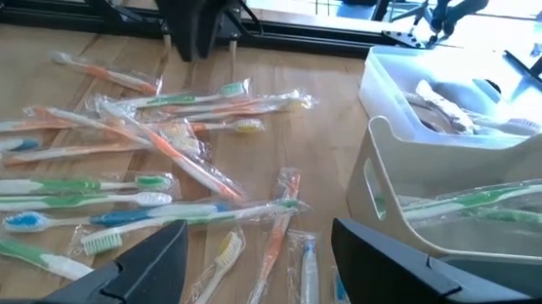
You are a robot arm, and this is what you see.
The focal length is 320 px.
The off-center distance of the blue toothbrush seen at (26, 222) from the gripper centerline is 0.179 m to the left.
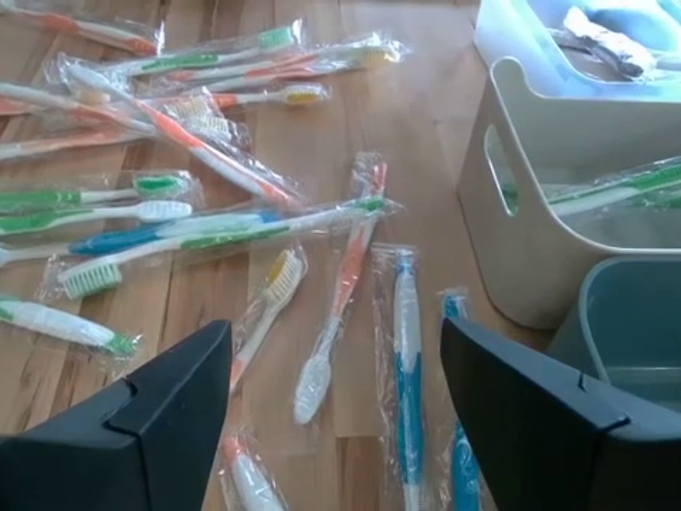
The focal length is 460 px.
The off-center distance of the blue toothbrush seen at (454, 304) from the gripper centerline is 0.070 m to the right.
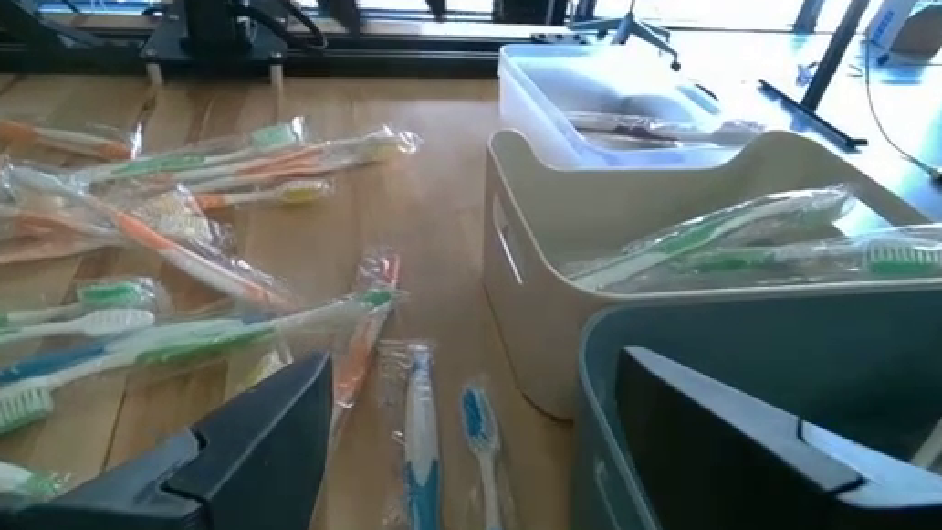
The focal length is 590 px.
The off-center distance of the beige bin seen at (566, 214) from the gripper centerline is 0.069 m to the right.
